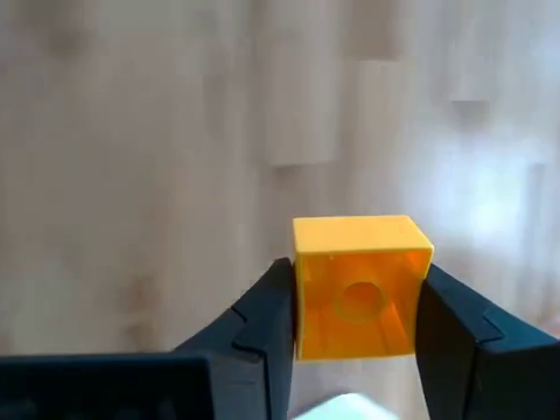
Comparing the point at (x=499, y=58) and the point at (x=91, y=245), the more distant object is the point at (x=499, y=58).
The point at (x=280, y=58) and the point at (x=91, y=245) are 10.5 centimeters apart.
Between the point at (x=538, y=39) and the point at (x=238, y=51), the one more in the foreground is the point at (x=238, y=51).
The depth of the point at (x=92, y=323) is 14.7 centimeters.
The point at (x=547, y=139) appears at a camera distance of 27.2 centimeters.
